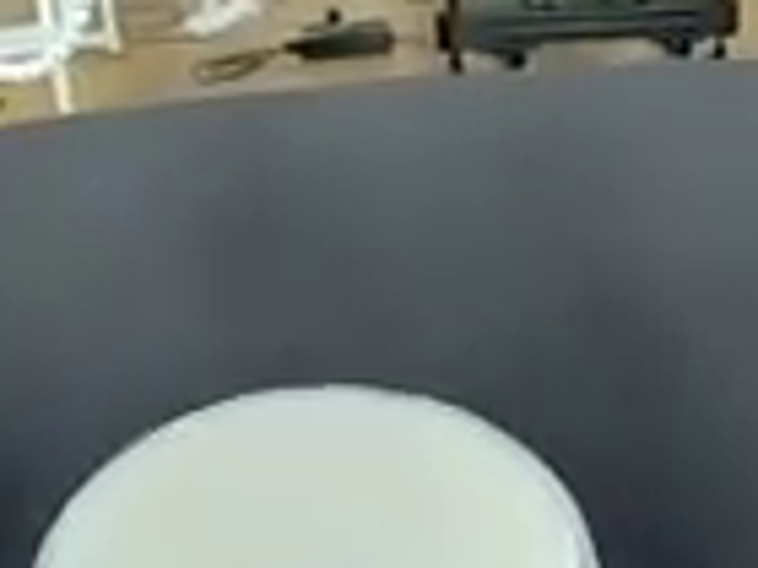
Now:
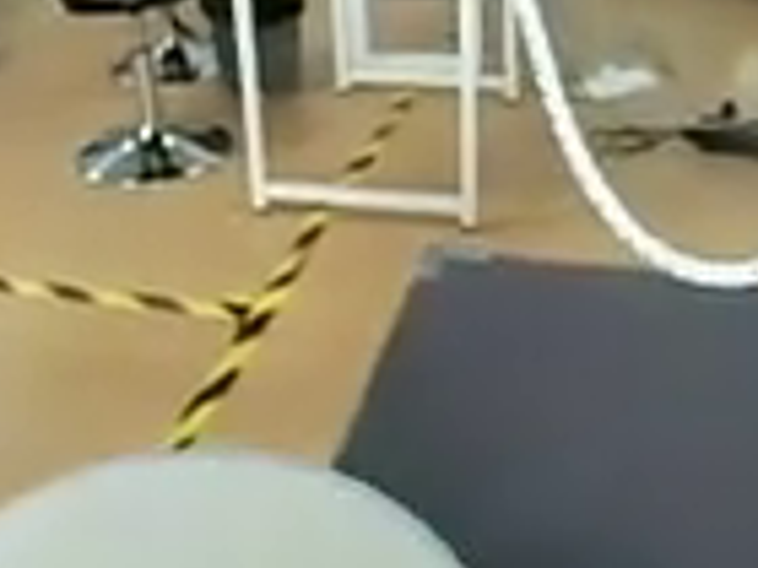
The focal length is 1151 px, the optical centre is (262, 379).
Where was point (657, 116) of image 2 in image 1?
[260, 38]
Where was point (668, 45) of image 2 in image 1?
out of view
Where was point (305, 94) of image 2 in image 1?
out of view
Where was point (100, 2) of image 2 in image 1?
out of view
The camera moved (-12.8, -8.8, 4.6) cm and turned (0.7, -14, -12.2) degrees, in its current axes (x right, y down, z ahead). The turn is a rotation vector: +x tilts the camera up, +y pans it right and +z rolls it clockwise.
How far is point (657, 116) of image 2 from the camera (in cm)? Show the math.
Same point in image 1: (260, 38)
Lens distortion: too large to triangulate
Depth ≈ 266.8 cm
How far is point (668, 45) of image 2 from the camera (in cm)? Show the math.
Same point in image 1: out of view, so can't triangulate
Depth ≈ 304.3 cm
